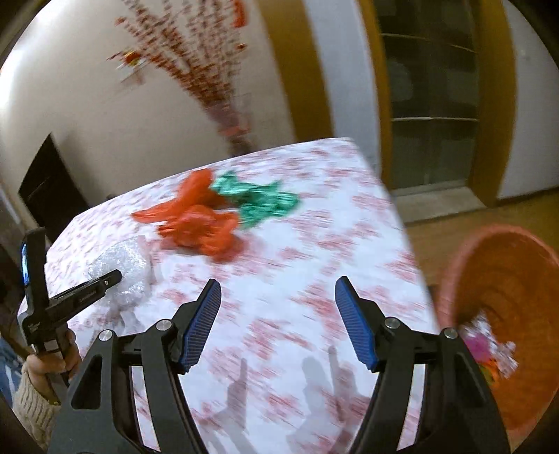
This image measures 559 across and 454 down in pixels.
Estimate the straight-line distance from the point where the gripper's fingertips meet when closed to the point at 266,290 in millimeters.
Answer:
89

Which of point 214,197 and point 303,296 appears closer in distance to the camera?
point 303,296

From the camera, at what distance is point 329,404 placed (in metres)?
0.118

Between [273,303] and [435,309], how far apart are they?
0.161 meters

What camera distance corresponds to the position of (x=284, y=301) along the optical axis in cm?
19.8

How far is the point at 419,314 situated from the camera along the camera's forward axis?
0.491 feet

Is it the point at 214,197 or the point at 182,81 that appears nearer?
the point at 214,197

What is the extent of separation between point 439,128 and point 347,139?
1111 mm

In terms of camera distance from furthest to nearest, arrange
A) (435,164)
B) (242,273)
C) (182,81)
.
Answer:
(435,164) → (182,81) → (242,273)

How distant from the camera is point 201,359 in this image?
167 millimetres

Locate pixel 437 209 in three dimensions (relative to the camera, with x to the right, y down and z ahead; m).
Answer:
(1.067, -0.120, 1.160)

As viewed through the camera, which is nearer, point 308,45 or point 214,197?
point 214,197

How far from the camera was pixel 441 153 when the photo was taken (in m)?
1.101

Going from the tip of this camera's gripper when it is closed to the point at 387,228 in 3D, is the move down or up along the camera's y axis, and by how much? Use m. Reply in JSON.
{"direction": "up", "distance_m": 0.035}

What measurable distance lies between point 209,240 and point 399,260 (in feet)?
0.710

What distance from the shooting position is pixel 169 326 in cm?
7.1

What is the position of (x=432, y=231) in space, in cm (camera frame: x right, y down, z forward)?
(92.1, 2.7, 105.6)

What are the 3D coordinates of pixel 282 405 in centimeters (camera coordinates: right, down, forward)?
(0.3, 13.9, 12.6)

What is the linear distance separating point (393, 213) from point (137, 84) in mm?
1079

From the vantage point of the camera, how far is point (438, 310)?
15.2 centimetres

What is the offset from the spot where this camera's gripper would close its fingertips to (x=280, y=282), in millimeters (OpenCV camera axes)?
(0, 20, 87)

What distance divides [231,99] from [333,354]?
56.5cm

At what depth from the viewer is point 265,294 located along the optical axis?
0.688 feet

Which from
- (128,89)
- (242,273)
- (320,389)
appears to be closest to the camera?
(320,389)

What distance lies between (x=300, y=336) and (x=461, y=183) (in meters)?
1.824

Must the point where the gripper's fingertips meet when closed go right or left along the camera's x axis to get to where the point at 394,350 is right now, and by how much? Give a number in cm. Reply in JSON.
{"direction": "right", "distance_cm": 4.0}

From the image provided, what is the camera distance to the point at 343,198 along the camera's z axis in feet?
0.955
